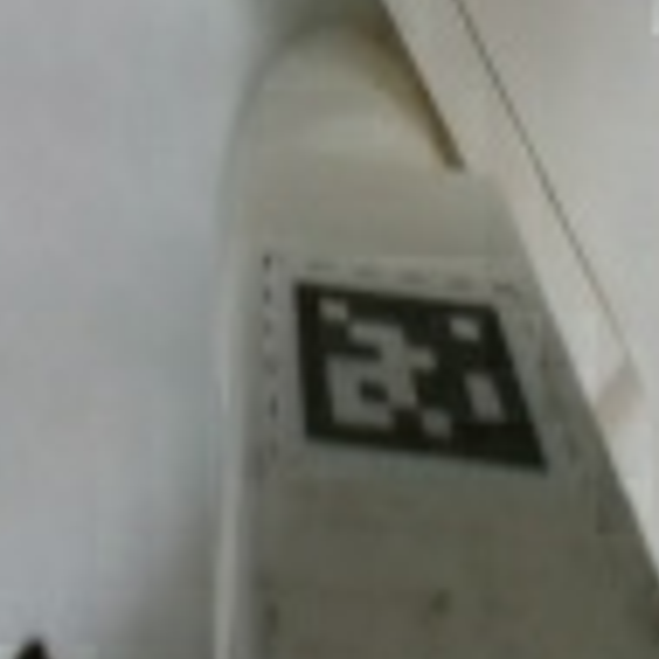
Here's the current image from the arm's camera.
[INFO] the spot at [260, 530] or the spot at [412, 253] farther away: The spot at [412, 253]
[INFO] the spot at [544, 482] or the spot at [586, 274] farther away: The spot at [586, 274]
[INFO] the spot at [475, 627] depth: 7.7 cm
[INFO] the leg @ [412, 468] depth from viewpoint: 8.9 cm
[INFO] viewer distance to the spot at [655, 600]: 8.2 cm
[INFO] the leg @ [412, 468]–the spot at [260, 530] distance: 1.4 cm
